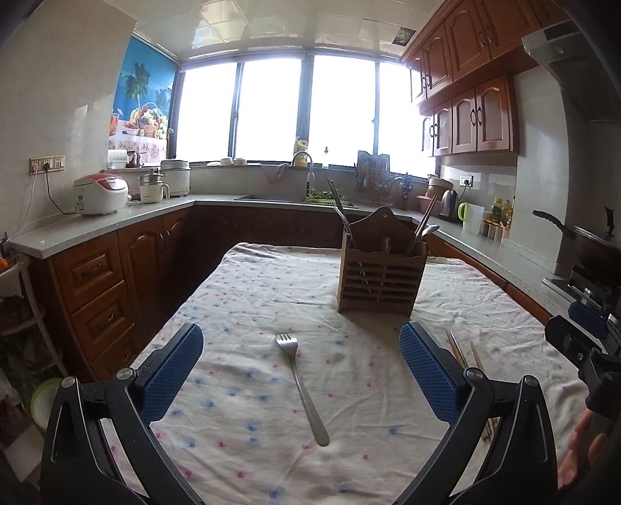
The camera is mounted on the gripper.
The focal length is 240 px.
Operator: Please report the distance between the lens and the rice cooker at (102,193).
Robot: 86 cm
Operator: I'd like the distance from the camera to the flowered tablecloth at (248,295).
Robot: 45 cm
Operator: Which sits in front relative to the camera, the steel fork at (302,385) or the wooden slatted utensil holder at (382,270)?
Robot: The steel fork
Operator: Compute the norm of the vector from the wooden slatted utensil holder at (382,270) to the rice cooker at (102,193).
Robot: 126 cm
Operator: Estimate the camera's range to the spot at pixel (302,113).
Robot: 194 cm
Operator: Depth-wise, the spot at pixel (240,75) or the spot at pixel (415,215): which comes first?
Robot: The spot at pixel (415,215)
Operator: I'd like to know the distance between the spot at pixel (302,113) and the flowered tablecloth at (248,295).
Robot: 204 cm
